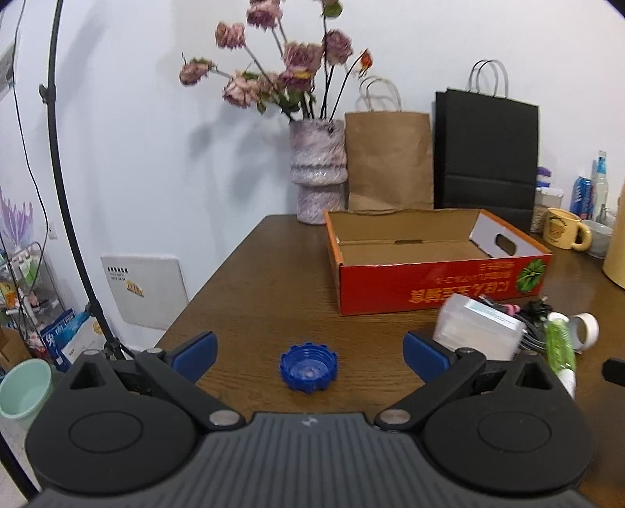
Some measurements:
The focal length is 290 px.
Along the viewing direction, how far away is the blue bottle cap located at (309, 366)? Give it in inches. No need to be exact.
around 11 in
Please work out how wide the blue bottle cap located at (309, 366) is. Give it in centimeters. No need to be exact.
around 5 cm
